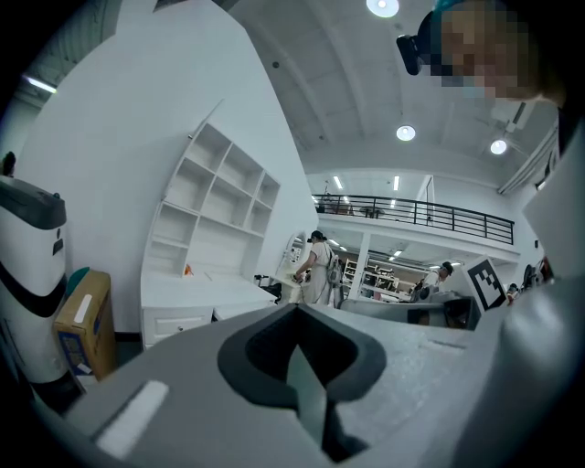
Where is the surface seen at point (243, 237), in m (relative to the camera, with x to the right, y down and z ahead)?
(-0.526, 0.018, 1.414)

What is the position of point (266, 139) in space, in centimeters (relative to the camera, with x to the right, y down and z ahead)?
(-29.7, -108.0, 134.2)

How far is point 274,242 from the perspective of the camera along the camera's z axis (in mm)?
1818

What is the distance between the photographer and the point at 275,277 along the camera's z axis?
1791 millimetres

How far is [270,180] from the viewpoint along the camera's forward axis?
52.65 inches

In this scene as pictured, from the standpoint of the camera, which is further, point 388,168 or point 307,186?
point 388,168

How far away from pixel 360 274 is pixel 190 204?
155.58 inches

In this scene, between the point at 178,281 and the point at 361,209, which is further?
the point at 361,209

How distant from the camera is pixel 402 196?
4610 millimetres

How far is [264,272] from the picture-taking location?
1766 millimetres

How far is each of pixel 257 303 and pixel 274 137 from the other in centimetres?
174.3

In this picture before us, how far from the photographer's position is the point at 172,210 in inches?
32.46

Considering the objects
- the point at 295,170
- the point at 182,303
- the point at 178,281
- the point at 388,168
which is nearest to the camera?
the point at 182,303

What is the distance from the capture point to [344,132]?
143.21 inches

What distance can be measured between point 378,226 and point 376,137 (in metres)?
2.92

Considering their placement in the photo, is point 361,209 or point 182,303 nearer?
point 182,303

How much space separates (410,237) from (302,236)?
3047 mm

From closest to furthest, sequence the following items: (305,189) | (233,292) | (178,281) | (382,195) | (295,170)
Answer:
(178,281) → (233,292) → (295,170) → (305,189) → (382,195)

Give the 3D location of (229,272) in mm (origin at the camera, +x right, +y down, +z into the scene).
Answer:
(-661, 393, 1341)

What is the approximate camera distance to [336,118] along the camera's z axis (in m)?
3.24

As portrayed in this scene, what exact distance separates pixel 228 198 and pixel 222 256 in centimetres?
55.7

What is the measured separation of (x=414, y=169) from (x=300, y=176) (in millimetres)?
3687

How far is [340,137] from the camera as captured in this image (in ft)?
12.72
